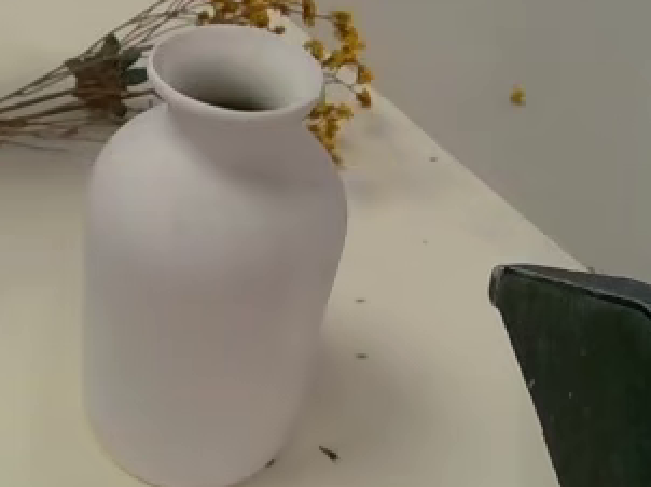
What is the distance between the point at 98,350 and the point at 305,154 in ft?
0.298

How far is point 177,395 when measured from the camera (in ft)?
0.837

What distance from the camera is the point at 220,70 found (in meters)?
0.236

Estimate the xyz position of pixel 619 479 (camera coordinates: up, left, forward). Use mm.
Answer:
(-22, -27, 86)

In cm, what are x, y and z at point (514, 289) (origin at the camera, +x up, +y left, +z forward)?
(-0.5, -2.2, 10.7)

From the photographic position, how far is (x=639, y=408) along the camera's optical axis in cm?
8.3

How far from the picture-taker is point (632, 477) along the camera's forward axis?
0.084 meters

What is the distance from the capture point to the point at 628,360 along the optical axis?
0.278 feet

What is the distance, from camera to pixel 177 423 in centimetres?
26.2

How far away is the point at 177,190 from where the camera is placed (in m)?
0.221

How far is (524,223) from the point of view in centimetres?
44.0

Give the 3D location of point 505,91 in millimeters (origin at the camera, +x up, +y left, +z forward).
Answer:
(93, -107, 539)

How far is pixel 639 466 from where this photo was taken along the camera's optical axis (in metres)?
0.083

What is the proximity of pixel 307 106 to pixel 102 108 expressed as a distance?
236mm

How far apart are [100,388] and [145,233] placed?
69 millimetres

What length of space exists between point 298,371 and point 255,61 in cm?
9.4
